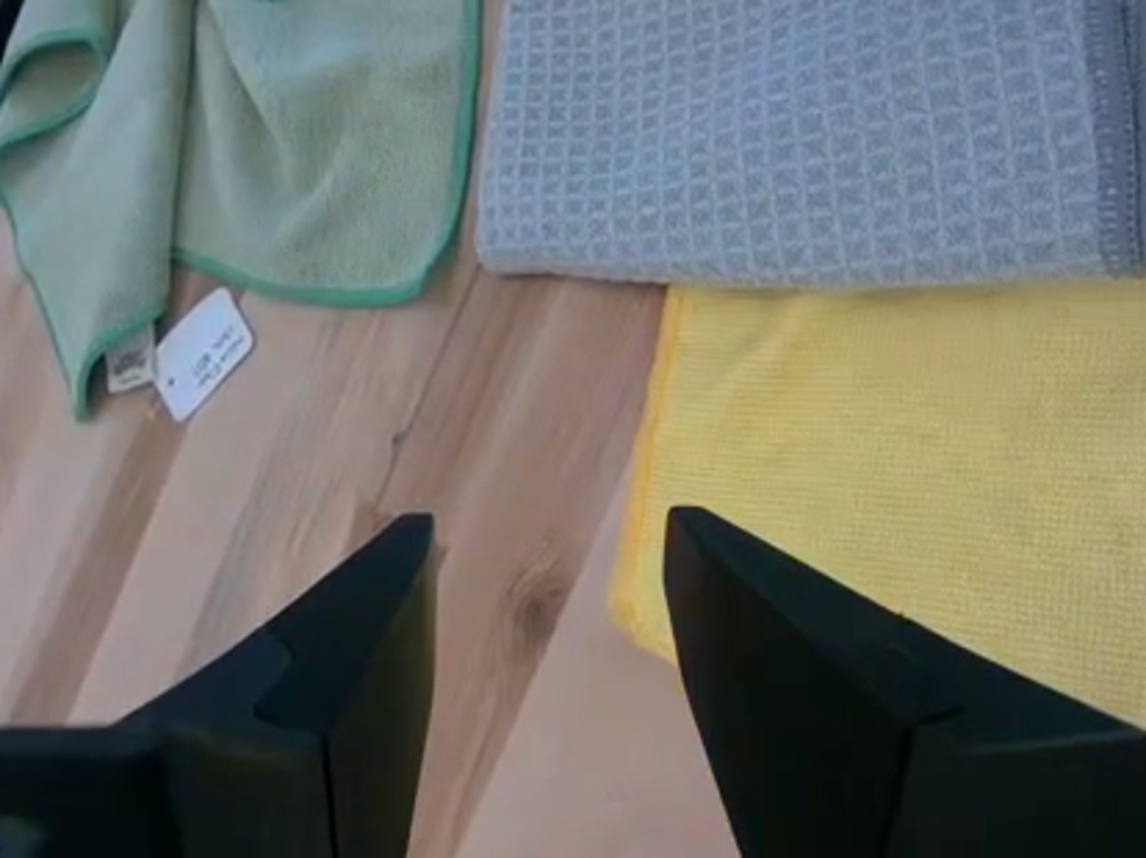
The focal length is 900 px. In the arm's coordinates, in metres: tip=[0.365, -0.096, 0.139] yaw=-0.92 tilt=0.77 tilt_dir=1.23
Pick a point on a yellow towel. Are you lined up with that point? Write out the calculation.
Yellow towel: pixel (1042, 455)
Spot straight below the gripper: (767, 600)
Offset right in the image ~ 0.067 m
Offset up in the image ~ 0.031 m
Image right, in the arm's axes = (cos(yaw), sin(yaw)) = (cos(-0.92), sin(-0.92)) = (0.606, -0.796)
Image up, in the arm's axes = (-sin(yaw), cos(yaw)) = (0.796, 0.606)
Move = offset right * image right + offset up * image up = 0.067 * (0.606, -0.796) + 0.031 * (0.796, 0.606) = (0.065, -0.035) m
Goal = tip + move = (0.365, -0.096) + (0.065, -0.035) = (0.430, -0.131) m
Distance to move = sqrt(0.065**2 + (-0.035)**2) = 0.074 m
Lined up (within 0.02 m)? 0.074 >= 0.02, so no
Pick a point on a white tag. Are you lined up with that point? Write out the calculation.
White tag: pixel (206, 344)
Spot straight below the gripper: (767, 600)
Offset right in the image ~ -0.207 m
Offset up in the image ~ 0.106 m
Image right, in the arm's axes = (cos(yaw), sin(yaw)) = (cos(-0.92), sin(-0.92)) = (0.606, -0.796)
Image up, in the arm's axes = (-sin(yaw), cos(yaw)) = (0.796, 0.606)
Move = offset right * image right + offset up * image up = -0.207 * (0.606, -0.796) + 0.106 * (0.796, 0.606) = (-0.041, 0.229) m
Goal = tip + move = (0.365, -0.096) + (-0.041, 0.229) = (0.324, 0.133) m
Distance to move = sqrt((-0.041)**2 + 0.229**2) = 0.233 m
Lined up (within 0.02 m)? 0.233 >= 0.02, so no
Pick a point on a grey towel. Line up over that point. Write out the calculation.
Grey towel: pixel (851, 89)
Spot straight below the gripper: (767, 600)
Offset right in the image ~ 0.038 m
Offset up in the image ~ 0.124 m
Image right, in the arm's axes = (cos(yaw), sin(yaw)) = (cos(-0.92), sin(-0.92)) = (0.606, -0.796)
Image up, in the arm's axes = (-sin(yaw), cos(yaw)) = (0.796, 0.606)
Move = offset right * image right + offset up * image up = 0.038 * (0.606, -0.796) + 0.124 * (0.796, 0.606) = (0.122, 0.045) m
Goal = tip + move = (0.365, -0.096) + (0.122, 0.045) = (0.487, -0.051) m
Distance to move = sqrt(0.122**2 + 0.045**2) = 0.130 m
Already lined up (within 0.02 m)? 0.130 >= 0.02, so no
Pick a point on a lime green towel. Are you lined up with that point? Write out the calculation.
Lime green towel: pixel (228, 112)
Spot straight below the gripper: (767, 600)
Offset right in the image ~ -0.189 m
Offset up in the image ~ 0.196 m
Image right, in the arm's axes = (cos(yaw), sin(yaw)) = (cos(-0.92), sin(-0.92)) = (0.606, -0.796)
Image up, in the arm's axes = (-sin(yaw), cos(yaw)) = (0.796, 0.606)
Move = offset right * image right + offset up * image up = -0.189 * (0.606, -0.796) + 0.196 * (0.796, 0.606) = (0.041, 0.269) m
Goal = tip + move = (0.365, -0.096) + (0.041, 0.269) = (0.406, 0.173) m
Distance to move = sqrt(0.041**2 + 0.269**2) = 0.272 m
Lined up (within 0.02 m)? 0.272 >= 0.02, so no
